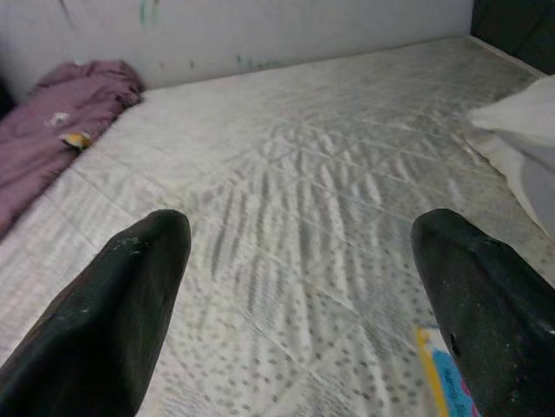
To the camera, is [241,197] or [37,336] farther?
[241,197]

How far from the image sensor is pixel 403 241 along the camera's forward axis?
52.6 centimetres

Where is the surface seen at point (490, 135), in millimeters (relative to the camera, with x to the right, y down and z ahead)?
(348, -121, 581)

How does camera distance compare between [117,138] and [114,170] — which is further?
[117,138]

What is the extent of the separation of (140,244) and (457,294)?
70mm

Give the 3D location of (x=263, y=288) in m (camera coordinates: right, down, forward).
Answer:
(-0.024, 0.114, 0.503)

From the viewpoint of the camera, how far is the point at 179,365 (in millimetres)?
433

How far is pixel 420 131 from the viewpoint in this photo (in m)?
0.771

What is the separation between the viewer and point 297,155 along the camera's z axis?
78.0cm

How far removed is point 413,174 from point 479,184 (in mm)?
110

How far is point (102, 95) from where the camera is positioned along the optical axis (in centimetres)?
122.9

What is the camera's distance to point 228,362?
1.390ft

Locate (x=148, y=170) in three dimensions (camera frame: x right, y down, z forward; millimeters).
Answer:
(-320, -92, 855)

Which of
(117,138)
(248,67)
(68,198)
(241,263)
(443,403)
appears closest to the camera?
(443,403)

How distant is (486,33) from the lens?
43.76 inches

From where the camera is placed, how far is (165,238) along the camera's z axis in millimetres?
84

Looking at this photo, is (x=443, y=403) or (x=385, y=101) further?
(x=385, y=101)

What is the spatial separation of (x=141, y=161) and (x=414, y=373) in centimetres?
78.8

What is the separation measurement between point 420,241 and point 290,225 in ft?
1.651

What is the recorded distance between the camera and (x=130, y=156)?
93.9 centimetres

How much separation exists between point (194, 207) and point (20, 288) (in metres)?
0.324

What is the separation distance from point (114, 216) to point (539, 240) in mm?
743

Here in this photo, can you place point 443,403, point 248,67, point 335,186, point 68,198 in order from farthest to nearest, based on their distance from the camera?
point 248,67 → point 68,198 → point 335,186 → point 443,403
